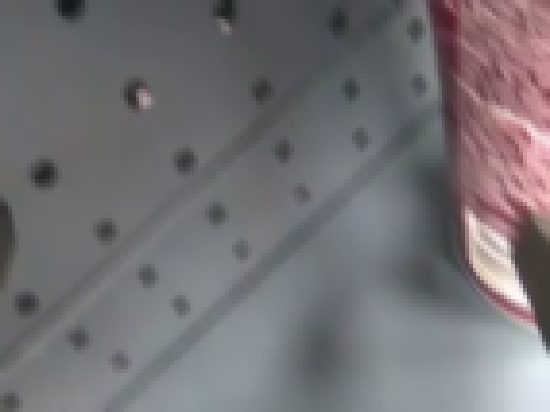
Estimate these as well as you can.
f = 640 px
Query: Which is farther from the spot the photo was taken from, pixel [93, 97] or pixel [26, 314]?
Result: Pixel [26, 314].
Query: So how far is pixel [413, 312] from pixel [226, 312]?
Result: 5.5 cm.
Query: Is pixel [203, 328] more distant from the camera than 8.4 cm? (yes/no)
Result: Yes.
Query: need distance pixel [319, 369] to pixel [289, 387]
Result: 1.0 cm.
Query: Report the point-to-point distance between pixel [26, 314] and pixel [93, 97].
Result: 5.5 cm.
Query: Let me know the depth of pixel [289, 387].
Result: 18.5 cm.
